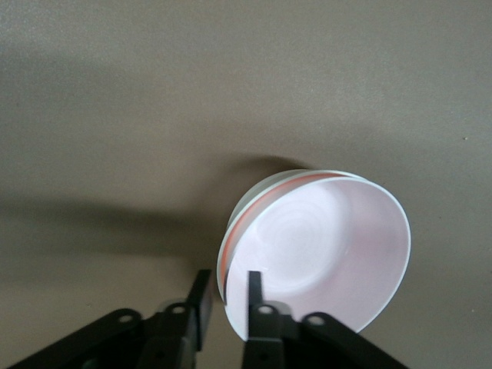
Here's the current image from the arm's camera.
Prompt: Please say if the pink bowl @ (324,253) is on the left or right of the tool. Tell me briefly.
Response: right

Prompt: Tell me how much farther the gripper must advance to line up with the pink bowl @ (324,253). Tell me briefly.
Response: About 5.3 centimetres along the axis.

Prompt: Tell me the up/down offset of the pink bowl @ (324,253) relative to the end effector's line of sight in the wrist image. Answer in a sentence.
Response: The pink bowl @ (324,253) is 1.0 centimetres up.

